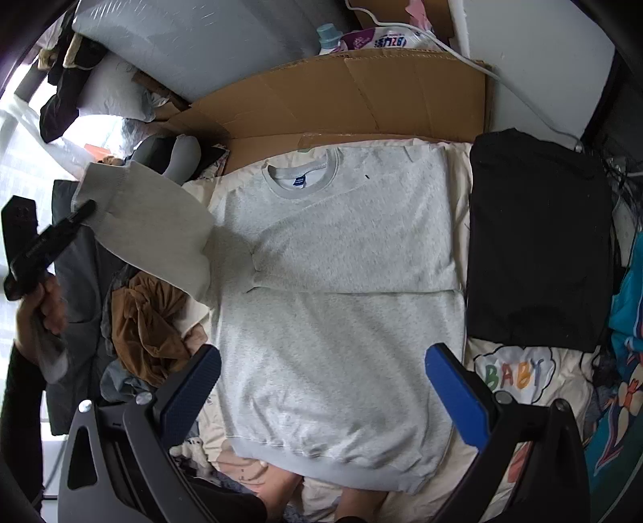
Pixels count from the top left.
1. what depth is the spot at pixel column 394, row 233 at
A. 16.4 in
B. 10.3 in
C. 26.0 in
A.
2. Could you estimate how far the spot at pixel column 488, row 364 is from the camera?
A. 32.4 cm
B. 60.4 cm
A.
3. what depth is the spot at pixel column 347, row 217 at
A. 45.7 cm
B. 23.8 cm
A.
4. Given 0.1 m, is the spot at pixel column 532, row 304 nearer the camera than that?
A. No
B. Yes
A.
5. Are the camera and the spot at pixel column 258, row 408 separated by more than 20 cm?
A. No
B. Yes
B.
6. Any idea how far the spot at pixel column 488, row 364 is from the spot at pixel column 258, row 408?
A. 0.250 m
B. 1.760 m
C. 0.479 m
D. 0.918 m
C.
